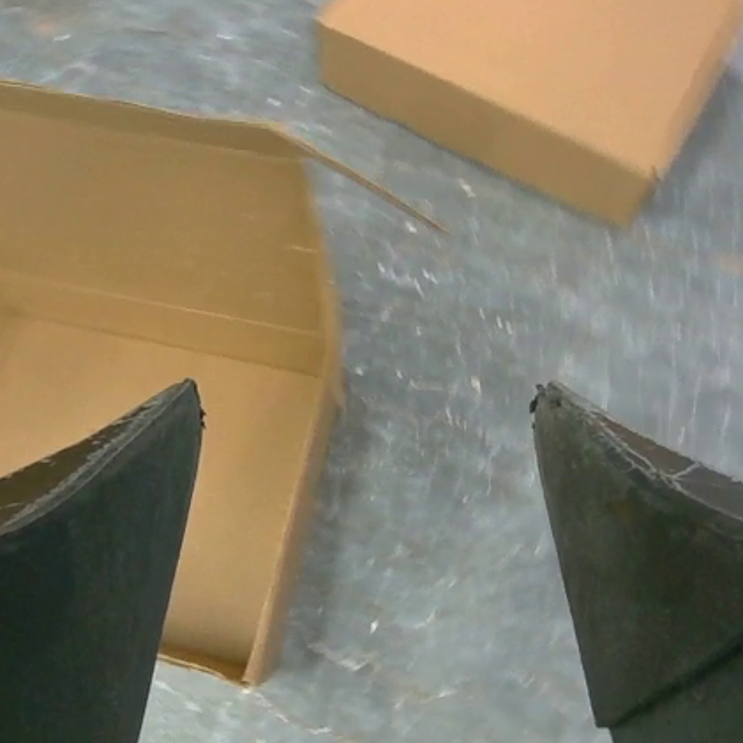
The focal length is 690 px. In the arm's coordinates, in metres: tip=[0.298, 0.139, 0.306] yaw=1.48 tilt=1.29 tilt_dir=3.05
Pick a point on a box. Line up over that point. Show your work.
Box: pixel (110, 253)
Spot straight below the gripper: (363, 539)
Offset right in the image ≈ -0.124 m
Offset up in the image ≈ 0.120 m
Image right, in the arm's axes = (cos(yaw), sin(yaw)) = (cos(1.48), sin(1.48)) = (0.091, 0.996)
Image up, in the arm's axes = (-sin(yaw), cos(yaw)) = (-0.996, 0.091)
Move = offset right · image right + offset up · image up = -0.124 · (0.091, 0.996) + 0.120 · (-0.996, 0.091) = (-0.131, -0.113) m
New position = tip + move = (0.298, 0.139) + (-0.131, -0.113) = (0.167, 0.026) m
Length of the move = √((-0.131)² + (-0.113)²) = 0.173 m
Lined up to begin with (within 0.02 m)? 0.173 ≥ 0.02, so no
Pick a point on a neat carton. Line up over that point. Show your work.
Neat carton: pixel (540, 46)
Spot straight below the gripper: (363, 539)
Offset right in the image ≈ 0.122 m
Offset up in the image ≈ 0.318 m
Image right, in the arm's axes = (cos(yaw), sin(yaw)) = (cos(1.48), sin(1.48)) = (0.091, 0.996)
Image up, in the arm's axes = (-sin(yaw), cos(yaw)) = (-0.996, 0.091)
Move = offset right · image right + offset up · image up = 0.122 · (0.091, 0.996) + 0.318 · (-0.996, 0.091) = (-0.306, 0.150) m
New position = tip + move = (0.298, 0.139) + (-0.306, 0.150) = (-0.008, 0.289) m
Length of the move = √((-0.306)² + 0.150²) = 0.341 m
Lined up to begin with (within 0.02 m)? 0.341 ≥ 0.02, so no
